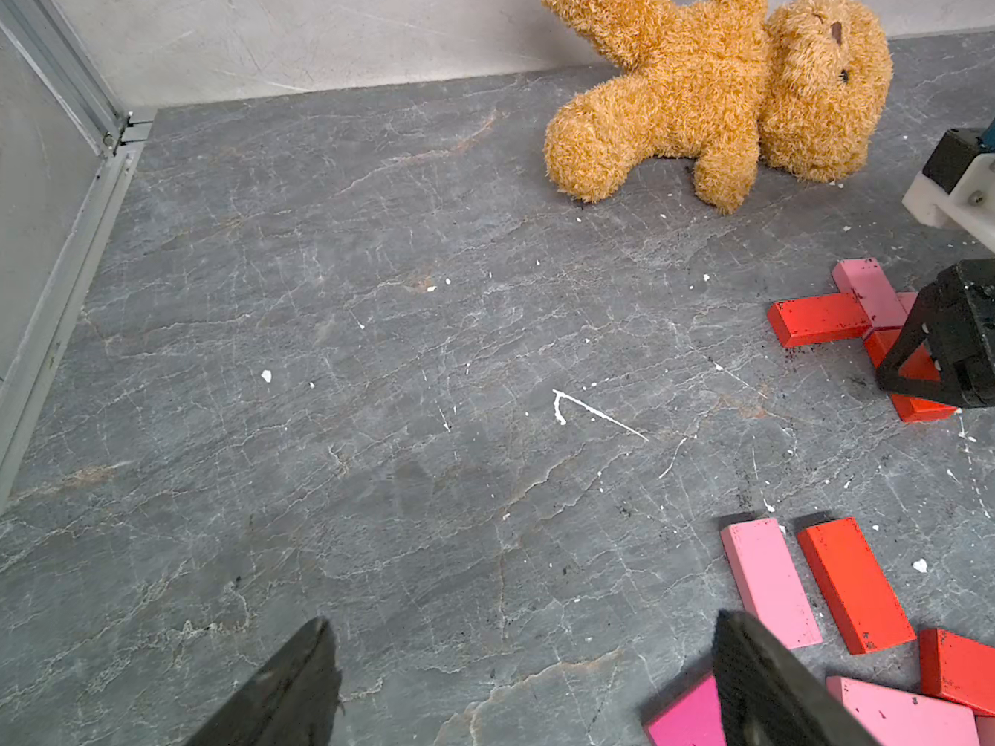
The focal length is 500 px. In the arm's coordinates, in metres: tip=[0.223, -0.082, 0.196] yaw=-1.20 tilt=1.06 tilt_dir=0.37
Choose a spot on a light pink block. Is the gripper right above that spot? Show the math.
Light pink block: at (764, 571)
Going straight down, the gripper lands at: (528, 695)
Error right in the picture ~ 0.126 m
Error up in the picture ~ 0.052 m
Picture right, in the arm's axes = (cos(yaw), sin(yaw)) = (cos(-1.20), sin(-1.20)) = (0.362, -0.932)
Picture up, in the arm's axes = (-sin(yaw), cos(yaw)) = (0.932, 0.362)
Move = error right * picture right + error up * picture up = 0.126 * (0.362, -0.932) + 0.052 * (0.932, 0.362) = (0.094, -0.099) m
Goal = tip + move = (0.223, -0.082) + (0.094, -0.099) = (0.317, -0.181) m
Distance to move = sqrt(0.094**2 + (-0.099)**2) = 0.137 m
Lined up (within 0.02 m)? 0.137 >= 0.02, so no
